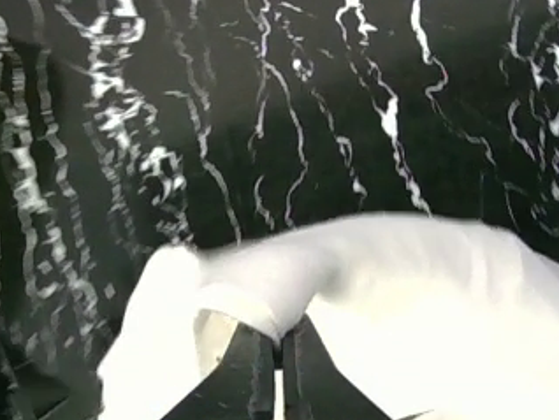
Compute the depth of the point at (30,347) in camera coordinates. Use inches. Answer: 23.3 inches.
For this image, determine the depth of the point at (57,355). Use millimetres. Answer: 582 millimetres.
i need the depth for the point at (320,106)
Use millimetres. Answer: 513 millimetres.
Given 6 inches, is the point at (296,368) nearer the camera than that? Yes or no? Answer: Yes.
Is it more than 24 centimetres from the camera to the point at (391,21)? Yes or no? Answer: Yes.
